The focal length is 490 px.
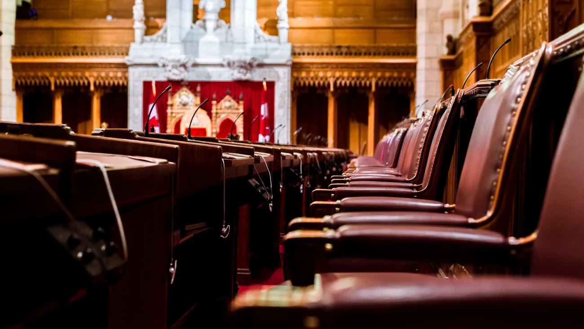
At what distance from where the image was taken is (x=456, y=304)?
512mm

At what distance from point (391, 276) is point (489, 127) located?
17.6 inches

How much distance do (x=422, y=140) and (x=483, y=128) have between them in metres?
0.96

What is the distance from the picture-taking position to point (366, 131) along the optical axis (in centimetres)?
1392

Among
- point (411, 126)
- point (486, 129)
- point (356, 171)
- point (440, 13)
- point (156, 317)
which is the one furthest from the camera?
point (440, 13)

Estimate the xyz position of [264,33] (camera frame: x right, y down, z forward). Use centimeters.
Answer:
(-69, -328, 1236)

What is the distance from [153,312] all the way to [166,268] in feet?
0.45

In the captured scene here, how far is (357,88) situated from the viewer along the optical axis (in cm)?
1284

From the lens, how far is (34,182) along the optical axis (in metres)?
0.65

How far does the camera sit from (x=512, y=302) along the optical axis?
20.3 inches

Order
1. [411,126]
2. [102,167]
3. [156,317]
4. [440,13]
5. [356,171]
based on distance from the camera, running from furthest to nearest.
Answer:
[440,13]
[411,126]
[356,171]
[156,317]
[102,167]

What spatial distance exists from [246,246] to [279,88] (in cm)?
914

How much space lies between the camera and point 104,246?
31.2 inches

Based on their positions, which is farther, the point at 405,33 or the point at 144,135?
the point at 405,33

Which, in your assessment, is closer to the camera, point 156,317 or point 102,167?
point 102,167

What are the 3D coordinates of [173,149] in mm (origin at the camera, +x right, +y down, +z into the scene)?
(-298, -38, 1245)

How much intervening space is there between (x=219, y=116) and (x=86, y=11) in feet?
18.9

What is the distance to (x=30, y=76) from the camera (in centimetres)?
1251

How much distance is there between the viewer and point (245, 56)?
11.6 meters

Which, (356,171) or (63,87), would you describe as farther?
(63,87)

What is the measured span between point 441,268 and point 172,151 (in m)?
1.14

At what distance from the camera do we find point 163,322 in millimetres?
1569

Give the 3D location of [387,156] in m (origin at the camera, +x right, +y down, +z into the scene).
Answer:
(1.06, -0.09, 5.54)
